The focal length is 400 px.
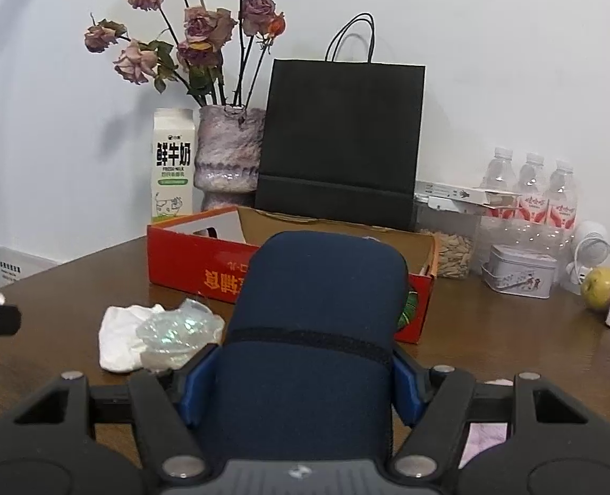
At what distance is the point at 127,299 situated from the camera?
1.340ft

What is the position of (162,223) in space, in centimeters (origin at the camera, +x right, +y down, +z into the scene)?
(-17.6, -3.0, 46.8)

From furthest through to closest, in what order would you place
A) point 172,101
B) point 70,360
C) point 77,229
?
point 77,229, point 172,101, point 70,360

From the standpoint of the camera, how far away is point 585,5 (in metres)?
0.52

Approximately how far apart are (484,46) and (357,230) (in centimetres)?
42.7

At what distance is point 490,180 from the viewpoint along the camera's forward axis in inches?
25.17

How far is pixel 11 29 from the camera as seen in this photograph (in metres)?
0.85

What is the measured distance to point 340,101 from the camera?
0.59 meters

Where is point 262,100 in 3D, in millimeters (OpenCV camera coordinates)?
(-82, -285, 724)

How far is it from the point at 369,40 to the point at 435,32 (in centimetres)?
12.6

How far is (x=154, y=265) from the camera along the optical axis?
1.480 ft

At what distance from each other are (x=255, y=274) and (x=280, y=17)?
1.573 ft

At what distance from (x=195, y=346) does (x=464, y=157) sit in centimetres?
59.4

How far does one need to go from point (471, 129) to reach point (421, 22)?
0.22 m

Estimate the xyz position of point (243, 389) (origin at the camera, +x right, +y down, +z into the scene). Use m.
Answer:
(-0.018, 0.041, 0.109)

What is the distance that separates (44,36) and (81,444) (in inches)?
48.28

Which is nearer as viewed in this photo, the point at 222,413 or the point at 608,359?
the point at 222,413

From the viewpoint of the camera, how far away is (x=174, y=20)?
2.419ft

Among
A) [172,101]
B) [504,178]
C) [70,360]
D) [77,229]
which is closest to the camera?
[70,360]

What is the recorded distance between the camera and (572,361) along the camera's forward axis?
33.7cm

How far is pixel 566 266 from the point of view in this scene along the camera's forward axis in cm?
60.1

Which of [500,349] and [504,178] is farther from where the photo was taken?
[504,178]

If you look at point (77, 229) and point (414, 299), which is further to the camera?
point (77, 229)
